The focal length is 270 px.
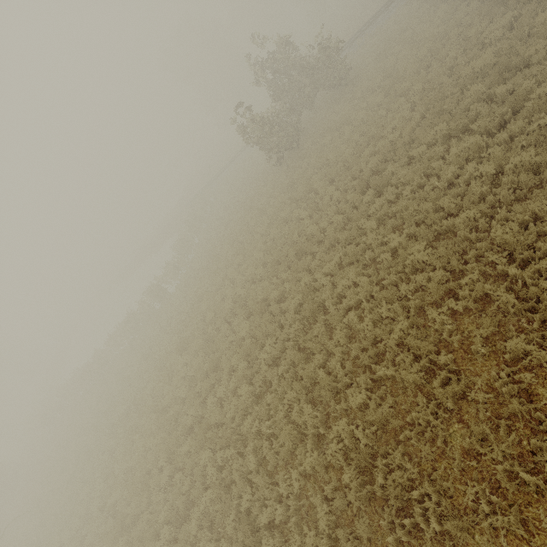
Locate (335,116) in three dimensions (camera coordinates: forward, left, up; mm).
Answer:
(20141, -4563, 11549)

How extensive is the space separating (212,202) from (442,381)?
3134 centimetres

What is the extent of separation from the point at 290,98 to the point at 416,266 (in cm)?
1968

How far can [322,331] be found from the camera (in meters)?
9.45

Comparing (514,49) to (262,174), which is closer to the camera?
(514,49)

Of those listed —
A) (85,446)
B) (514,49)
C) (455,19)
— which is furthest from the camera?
(85,446)

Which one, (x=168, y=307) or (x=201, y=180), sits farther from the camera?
(x=201, y=180)

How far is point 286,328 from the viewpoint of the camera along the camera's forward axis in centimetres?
1108

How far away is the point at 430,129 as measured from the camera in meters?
11.3

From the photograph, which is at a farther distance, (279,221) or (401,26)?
(401,26)

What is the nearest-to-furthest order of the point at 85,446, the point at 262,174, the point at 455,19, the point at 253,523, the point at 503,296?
the point at 503,296
the point at 253,523
the point at 455,19
the point at 85,446
the point at 262,174

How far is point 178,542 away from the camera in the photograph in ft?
27.9

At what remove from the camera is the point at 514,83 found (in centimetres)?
961

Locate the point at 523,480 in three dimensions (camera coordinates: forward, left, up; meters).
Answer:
(4.68, -4.27, -3.54)

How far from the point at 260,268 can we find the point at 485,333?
33.5 ft

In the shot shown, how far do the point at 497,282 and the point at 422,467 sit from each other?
455cm

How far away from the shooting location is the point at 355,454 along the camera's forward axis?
243 inches

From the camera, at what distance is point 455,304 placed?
23.2ft

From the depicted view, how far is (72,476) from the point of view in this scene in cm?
1714

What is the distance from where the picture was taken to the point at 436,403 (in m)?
6.12

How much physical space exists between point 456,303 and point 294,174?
1423 centimetres
